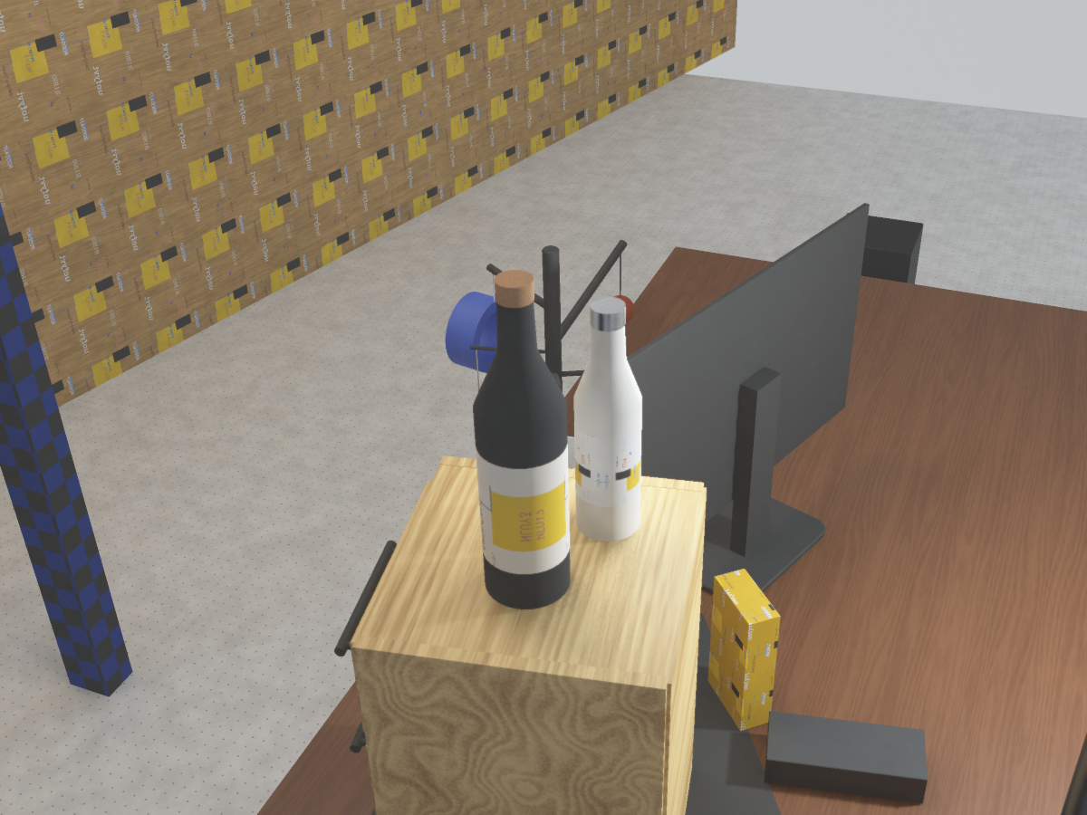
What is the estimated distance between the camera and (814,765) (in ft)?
4.647

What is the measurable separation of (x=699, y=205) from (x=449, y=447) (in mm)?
1685

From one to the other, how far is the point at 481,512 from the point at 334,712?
58.6cm

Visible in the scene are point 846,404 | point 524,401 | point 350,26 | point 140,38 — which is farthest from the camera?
point 350,26

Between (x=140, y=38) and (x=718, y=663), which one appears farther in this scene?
(x=140, y=38)

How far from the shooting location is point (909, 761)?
4.651 feet

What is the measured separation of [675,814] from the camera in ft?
4.075

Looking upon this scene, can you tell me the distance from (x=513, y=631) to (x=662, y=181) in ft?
12.729

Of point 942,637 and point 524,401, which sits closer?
point 524,401

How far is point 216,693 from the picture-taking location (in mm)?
2674

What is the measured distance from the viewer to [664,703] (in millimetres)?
1035

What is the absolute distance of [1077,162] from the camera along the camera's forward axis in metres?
4.838

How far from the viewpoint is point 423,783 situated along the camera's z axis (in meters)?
1.154

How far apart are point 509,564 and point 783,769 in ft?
1.731

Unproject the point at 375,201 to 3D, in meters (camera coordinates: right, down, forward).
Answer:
(-0.575, -0.705, 4.399)

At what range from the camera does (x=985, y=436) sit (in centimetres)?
199.9

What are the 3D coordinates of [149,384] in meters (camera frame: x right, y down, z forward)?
(-1.132, -0.066, 3.699)
